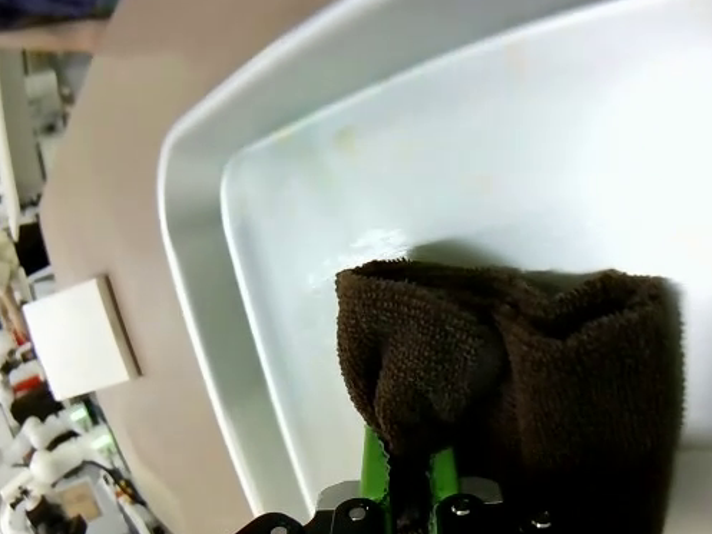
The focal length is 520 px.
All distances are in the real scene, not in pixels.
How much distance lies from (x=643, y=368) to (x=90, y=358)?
0.526 m

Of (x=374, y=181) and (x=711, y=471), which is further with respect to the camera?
(x=374, y=181)

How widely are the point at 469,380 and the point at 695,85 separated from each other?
78mm

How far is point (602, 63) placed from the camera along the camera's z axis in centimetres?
9.3

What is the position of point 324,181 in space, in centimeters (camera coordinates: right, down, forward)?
(-1.1, -2.9, 17.3)

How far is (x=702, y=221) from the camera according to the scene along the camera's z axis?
0.086m

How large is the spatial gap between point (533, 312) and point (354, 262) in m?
0.080

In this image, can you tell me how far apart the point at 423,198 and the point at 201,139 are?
98 mm

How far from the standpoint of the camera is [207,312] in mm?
240

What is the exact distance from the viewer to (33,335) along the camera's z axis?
19.13 inches

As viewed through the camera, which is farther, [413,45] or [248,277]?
[248,277]

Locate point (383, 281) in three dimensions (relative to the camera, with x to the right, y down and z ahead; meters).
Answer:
(0.006, 0.003, 0.124)

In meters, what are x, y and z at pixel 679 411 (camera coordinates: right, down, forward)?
(0.071, 0.031, 0.095)

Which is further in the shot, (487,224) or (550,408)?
(487,224)

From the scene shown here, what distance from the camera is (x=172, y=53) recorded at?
0.795 feet

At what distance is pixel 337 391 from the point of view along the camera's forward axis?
205mm

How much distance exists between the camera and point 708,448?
3.71 inches

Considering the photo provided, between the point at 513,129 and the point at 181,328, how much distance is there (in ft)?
0.928

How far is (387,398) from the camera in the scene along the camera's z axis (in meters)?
0.122

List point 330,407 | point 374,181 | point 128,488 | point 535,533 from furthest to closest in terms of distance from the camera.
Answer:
1. point 128,488
2. point 330,407
3. point 374,181
4. point 535,533

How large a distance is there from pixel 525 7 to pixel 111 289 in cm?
48.1

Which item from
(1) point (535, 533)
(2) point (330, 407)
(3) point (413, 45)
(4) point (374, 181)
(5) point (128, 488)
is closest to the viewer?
(1) point (535, 533)

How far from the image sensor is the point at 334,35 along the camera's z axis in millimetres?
125
